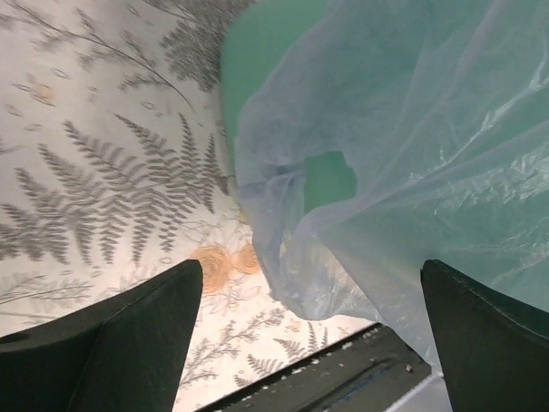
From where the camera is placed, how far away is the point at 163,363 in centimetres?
11.5

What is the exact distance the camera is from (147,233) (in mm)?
282

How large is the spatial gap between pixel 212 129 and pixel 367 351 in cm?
31.4

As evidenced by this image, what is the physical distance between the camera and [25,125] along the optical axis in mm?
235

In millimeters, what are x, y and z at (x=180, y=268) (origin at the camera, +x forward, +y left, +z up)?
(136, 31, -21)

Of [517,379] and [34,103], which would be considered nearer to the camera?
[517,379]

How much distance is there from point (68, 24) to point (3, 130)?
0.235 feet

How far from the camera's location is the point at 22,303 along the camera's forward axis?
24.2 centimetres

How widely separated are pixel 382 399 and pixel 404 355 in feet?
0.21

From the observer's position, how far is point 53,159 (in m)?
0.24

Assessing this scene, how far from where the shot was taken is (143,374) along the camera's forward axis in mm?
102

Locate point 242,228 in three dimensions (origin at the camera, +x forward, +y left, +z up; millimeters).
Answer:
(329, 25, -19)

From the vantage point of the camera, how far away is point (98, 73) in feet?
0.83

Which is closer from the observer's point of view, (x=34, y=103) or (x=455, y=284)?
(x=455, y=284)

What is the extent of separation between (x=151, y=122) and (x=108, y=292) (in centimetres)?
11.8

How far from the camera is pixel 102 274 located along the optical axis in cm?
26.6

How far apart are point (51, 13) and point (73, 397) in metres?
0.23

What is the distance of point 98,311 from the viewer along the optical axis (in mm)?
97

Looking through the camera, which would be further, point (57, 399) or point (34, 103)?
point (34, 103)

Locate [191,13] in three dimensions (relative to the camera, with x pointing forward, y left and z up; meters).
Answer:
(0.286, 0.058, 0.137)

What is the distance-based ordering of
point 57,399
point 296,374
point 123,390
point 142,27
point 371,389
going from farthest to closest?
point 371,389
point 296,374
point 142,27
point 123,390
point 57,399

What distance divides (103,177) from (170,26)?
112 millimetres

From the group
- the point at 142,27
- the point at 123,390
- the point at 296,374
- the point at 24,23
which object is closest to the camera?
the point at 123,390
